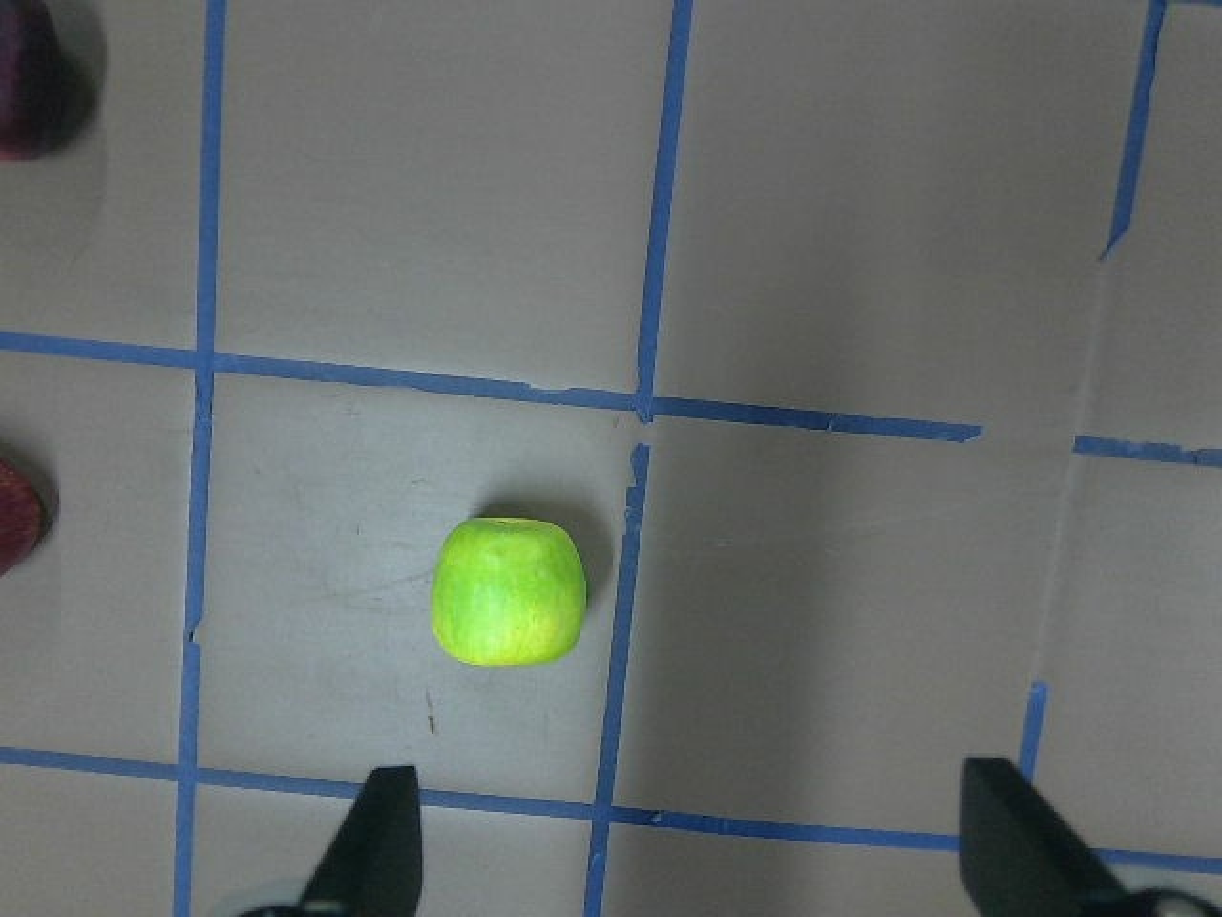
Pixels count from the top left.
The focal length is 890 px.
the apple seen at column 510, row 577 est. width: 3 inches
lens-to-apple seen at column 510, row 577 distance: 17 inches
